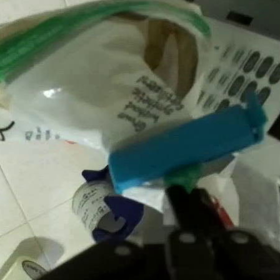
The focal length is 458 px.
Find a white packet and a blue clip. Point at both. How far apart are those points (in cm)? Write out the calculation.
White packet: at (98, 75), depth ≈ 15.4 cm
Blue clip: at (187, 145), depth ≈ 15.8 cm
Difference in the image plane ≈ 3.8 cm
Depth difference = 15.8 - 15.4 = 0.4 cm
Distance = sqrt(difference in the image plane^2 + depth difference^2) = sqrt(3.8^2 + 0.4^2) = 3.8 cm
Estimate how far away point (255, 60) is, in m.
0.305
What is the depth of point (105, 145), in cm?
16.5
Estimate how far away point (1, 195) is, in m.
0.449
